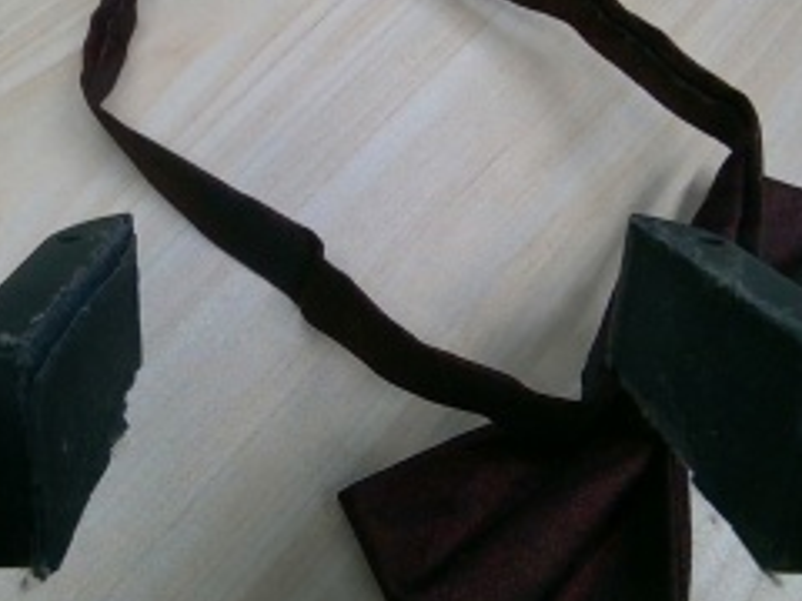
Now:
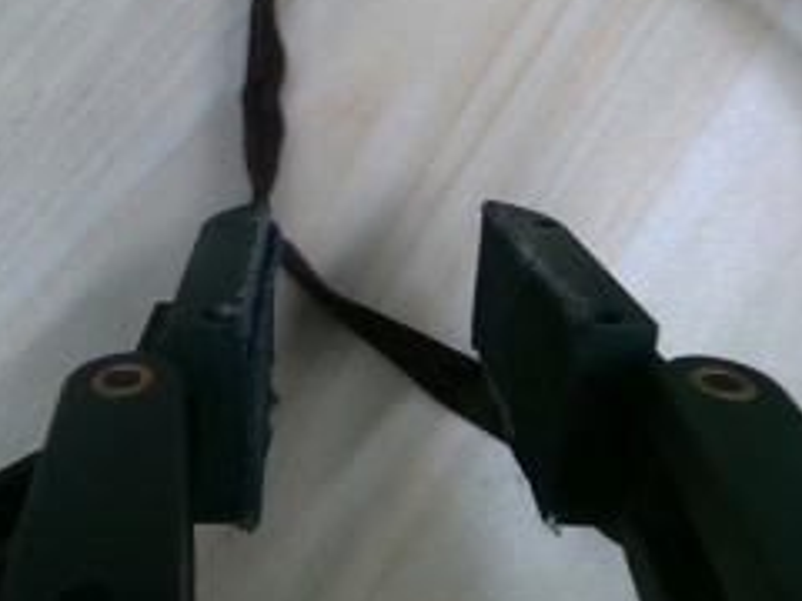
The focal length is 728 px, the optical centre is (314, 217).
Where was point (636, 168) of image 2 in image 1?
[376, 99]
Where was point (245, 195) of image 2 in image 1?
[90, 97]
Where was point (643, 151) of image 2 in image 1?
[382, 89]
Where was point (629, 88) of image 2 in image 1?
[378, 52]
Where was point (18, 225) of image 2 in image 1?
out of view
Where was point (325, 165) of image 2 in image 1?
[151, 83]
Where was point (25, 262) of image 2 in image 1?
out of view
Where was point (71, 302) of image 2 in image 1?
out of view
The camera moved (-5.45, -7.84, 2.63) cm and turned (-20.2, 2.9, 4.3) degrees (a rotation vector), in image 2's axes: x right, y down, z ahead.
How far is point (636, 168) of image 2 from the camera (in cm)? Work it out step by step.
In image 1: (376, 99)
Lens distortion: small
Corrected for the turn = (376, 99) rotated by (20.2, -2.9, -4.3) degrees = (324, -196)
Disparity in y = -196 − 168 = -364 px
Pixels from centre = -196 − 217 = -413 px
Depth = (focal length × move down − pixels from centre × move ahead) ÷ disparity = (728 × (-7.84) − (-413) × 2.63) ÷ (-364) = (-5707.52 − (-1086.19)) ÷ (-364) = -4621.33 ÷ (-364) = 12.7 cm
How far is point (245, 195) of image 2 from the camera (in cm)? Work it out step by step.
In image 1: (90, 97)
Lens distortion: small
Corrected for the turn = (90, 97) rotated by (20.2, -2.9, -4.3) degrees = (-4, -178)
Disparity in y = -178 − 195 = -373 px
Pixels from centre = -178 − 217 = -395 px
Depth = (focal length × move down − pixels from centre × move ahead) ÷ disparity = (728 × (-7.84) − (-395) × 2.63) ÷ (-373) = (-5707.52 − (-1038.85)) ÷ (-373) = -4668.67 ÷ (-373) = 12.5 cm
